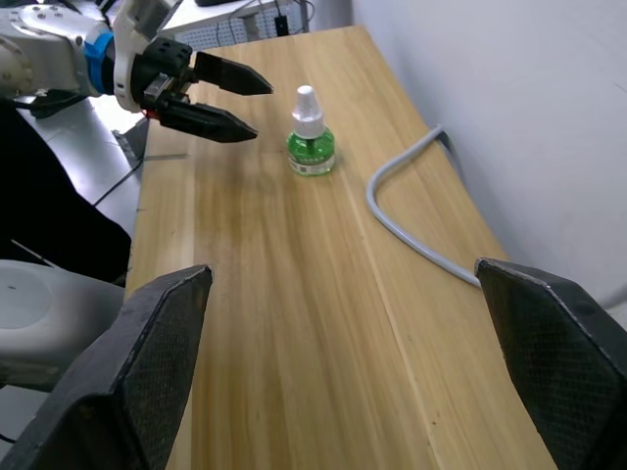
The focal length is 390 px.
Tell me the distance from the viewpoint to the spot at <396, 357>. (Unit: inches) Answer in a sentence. From where the picture was taken, the spot at <396, 357> is about 9.2 in away.
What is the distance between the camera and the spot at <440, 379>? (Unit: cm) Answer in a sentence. The camera is separated from the spot at <440, 379> by 22.5 cm.
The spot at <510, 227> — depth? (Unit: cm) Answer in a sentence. The camera is separated from the spot at <510, 227> by 32.2 cm.
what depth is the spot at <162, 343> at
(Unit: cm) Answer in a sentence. Seen from the camera, the spot at <162, 343> lies at a depth of 7.1 cm.
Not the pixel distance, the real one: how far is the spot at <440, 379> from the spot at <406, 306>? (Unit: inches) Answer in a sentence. The 3D distance between the spot at <440, 379> and the spot at <406, 306> comes to 2.0 in.
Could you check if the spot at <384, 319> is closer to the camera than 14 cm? no
